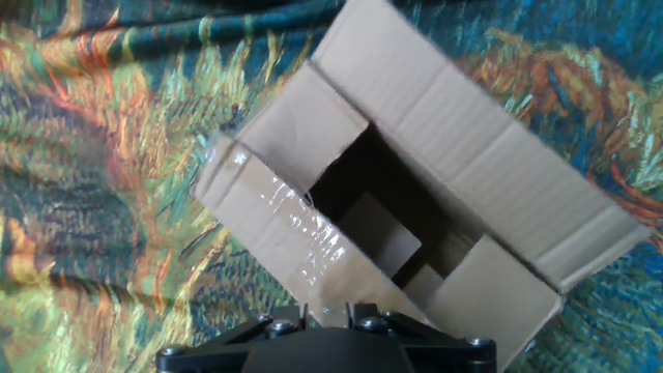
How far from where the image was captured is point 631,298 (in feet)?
1.280

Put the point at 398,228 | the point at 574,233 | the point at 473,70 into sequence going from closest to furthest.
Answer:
the point at 574,233, the point at 398,228, the point at 473,70

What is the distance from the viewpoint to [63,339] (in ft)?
1.428

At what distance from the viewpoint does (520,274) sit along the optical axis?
0.265 meters

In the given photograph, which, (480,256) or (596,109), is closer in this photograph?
(480,256)

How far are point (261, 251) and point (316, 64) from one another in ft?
0.387

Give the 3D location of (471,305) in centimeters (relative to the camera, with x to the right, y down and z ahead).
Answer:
(7.8, 7.0, 26.7)

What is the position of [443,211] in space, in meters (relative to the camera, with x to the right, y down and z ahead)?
(0.090, 0.024, 0.385)

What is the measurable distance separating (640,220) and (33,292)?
54.5 cm

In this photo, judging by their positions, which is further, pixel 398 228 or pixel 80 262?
pixel 80 262

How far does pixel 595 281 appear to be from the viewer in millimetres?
394

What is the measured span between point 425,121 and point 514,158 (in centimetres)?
5.2

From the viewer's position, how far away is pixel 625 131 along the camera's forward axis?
0.401 meters

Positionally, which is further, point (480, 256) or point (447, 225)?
point (447, 225)

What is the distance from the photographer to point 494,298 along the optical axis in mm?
266

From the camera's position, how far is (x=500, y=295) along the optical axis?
0.266 metres

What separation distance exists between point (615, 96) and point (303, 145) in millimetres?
291

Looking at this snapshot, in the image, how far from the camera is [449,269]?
1.324 feet

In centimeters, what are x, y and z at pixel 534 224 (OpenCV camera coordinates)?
(10.9, 2.3, 25.8)

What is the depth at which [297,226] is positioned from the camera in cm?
26.7

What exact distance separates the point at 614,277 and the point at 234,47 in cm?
38.9

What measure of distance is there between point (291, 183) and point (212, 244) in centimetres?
17.9

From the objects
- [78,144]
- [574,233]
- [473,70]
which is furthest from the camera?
[78,144]
